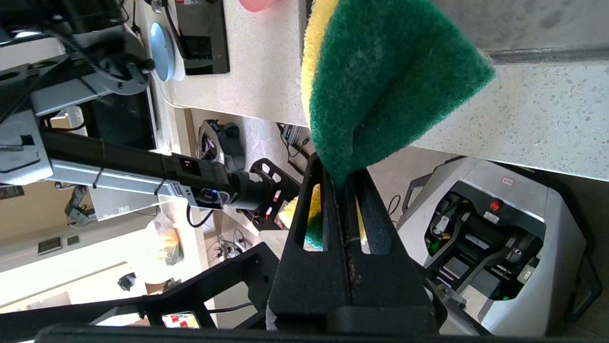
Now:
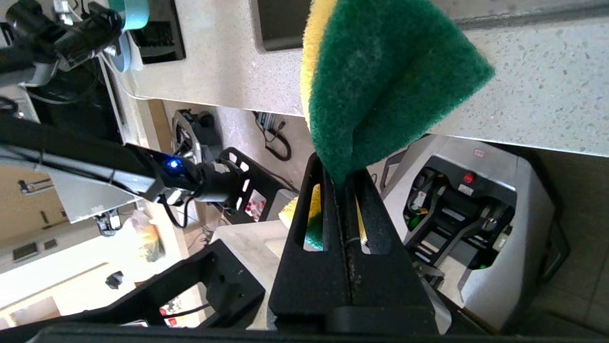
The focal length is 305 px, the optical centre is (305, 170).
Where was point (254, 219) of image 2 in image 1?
[281, 228]
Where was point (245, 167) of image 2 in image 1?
[278, 178]
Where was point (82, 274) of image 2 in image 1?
[98, 272]
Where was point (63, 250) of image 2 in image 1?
[86, 246]
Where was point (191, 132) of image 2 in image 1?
[216, 142]
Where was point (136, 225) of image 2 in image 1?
[159, 227]
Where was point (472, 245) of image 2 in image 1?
[494, 275]
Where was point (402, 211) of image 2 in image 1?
[423, 234]
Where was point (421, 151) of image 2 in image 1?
[447, 176]
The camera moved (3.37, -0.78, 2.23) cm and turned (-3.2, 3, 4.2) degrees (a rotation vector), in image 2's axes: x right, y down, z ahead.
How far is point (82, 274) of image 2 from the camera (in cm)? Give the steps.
Same point in image 1: (98, 272)
Lens distortion: small
With the camera's turn undone = (98, 272) rotated by (3.2, -3, -4.2) degrees = (86, 272)
Shift in x = 86 − 82 = 4 px, too small to triangulate
Depth by eye ≈ 292.3 cm
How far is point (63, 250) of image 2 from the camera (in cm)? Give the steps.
Same point in image 1: (86, 246)
Lens distortion: small
With the camera's turn undone = (86, 246) rotated by (3.2, -3, -4.2) degrees = (70, 248)
Shift in x = 70 − 63 = 7 px, too small to triangulate
Depth by eye ≈ 273.9 cm
